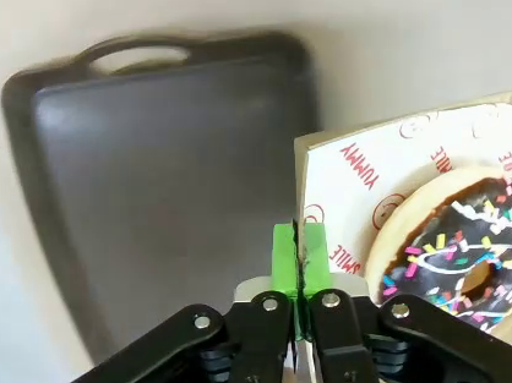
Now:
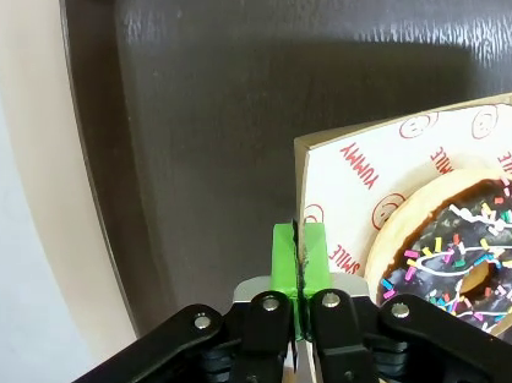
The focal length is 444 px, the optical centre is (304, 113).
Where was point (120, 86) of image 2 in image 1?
[35, 157]
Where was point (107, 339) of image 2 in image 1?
[50, 325]
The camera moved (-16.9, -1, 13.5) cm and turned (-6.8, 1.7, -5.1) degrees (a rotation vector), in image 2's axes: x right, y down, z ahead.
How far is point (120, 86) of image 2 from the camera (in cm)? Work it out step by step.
In image 1: (35, 157)
Lens distortion: too large to triangulate
Depth by eye ≈ 22.7 cm
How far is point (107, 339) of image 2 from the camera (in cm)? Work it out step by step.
In image 1: (50, 325)
Lens distortion: too large to triangulate
Depth by eye ≈ 29.2 cm
